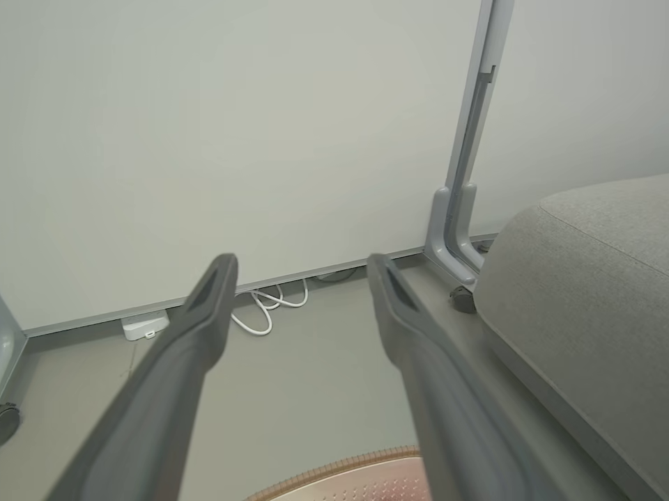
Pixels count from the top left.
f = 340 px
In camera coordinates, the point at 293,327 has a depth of 30.1 inches.
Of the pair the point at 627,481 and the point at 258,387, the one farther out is the point at 258,387.
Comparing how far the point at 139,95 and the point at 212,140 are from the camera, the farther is the point at 212,140.
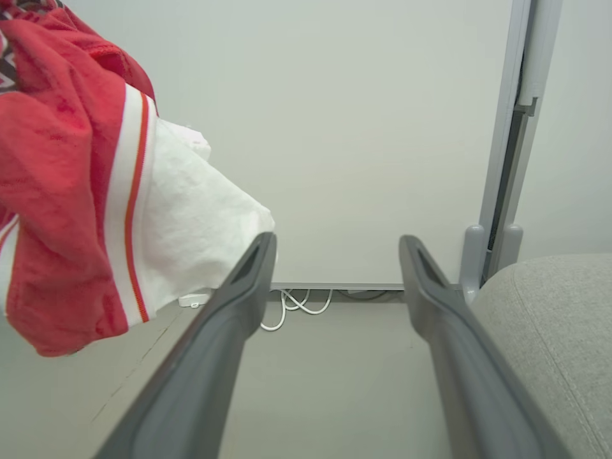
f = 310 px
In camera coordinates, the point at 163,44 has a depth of 23.4 inches.
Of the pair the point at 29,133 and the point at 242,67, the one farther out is the point at 242,67.
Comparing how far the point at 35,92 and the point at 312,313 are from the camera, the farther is the point at 312,313.
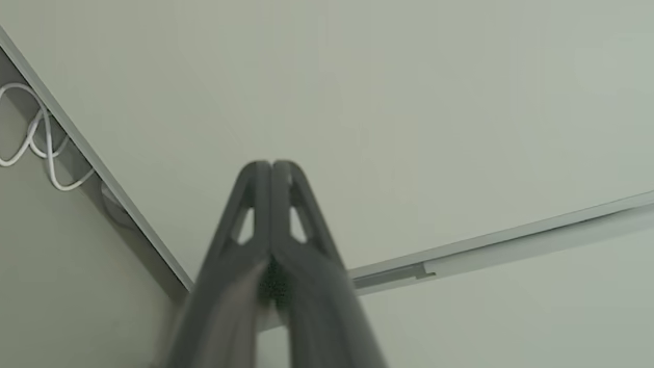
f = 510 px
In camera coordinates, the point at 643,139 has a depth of 30.9 inches.
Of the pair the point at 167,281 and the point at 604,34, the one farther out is the point at 167,281.
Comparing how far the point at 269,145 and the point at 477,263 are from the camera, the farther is the point at 477,263.
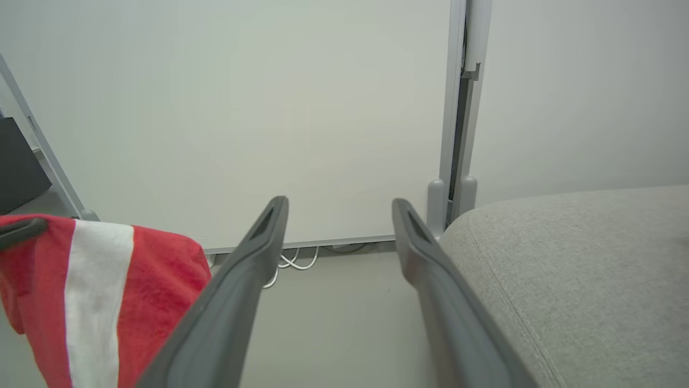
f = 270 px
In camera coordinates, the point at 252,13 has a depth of 19.5 inches.
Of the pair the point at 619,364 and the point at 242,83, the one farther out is the point at 242,83.
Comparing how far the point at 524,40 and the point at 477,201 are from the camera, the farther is the point at 477,201.
